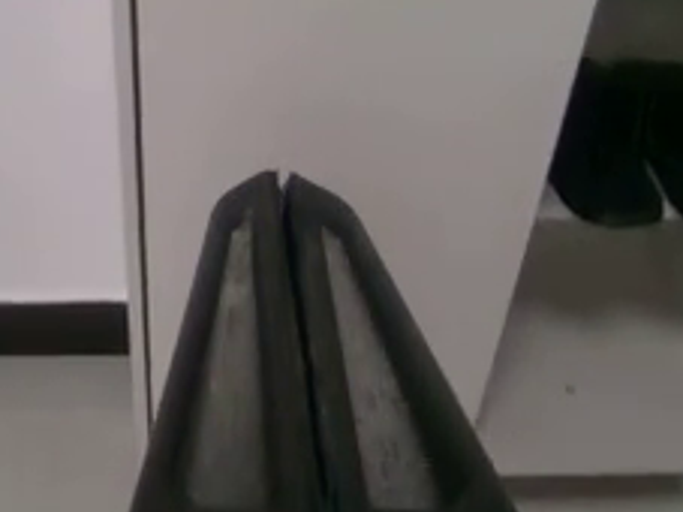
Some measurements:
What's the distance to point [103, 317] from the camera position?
0.966m from the camera.
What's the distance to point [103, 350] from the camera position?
0.989m from the camera.
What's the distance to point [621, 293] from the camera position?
0.963m from the camera.
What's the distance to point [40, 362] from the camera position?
0.972m from the camera.
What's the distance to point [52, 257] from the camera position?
0.921m from the camera.
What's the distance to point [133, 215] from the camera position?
0.555m from the camera.
